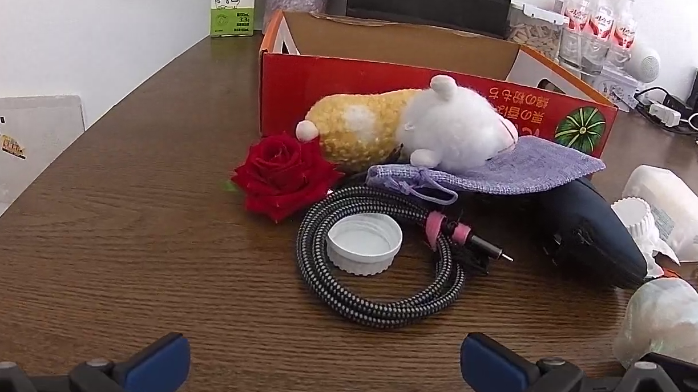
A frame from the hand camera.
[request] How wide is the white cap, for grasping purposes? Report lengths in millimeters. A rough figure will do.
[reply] 40mm, roughly.
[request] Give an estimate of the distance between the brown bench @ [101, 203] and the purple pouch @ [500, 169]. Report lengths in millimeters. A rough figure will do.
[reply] Straight line: 253mm.
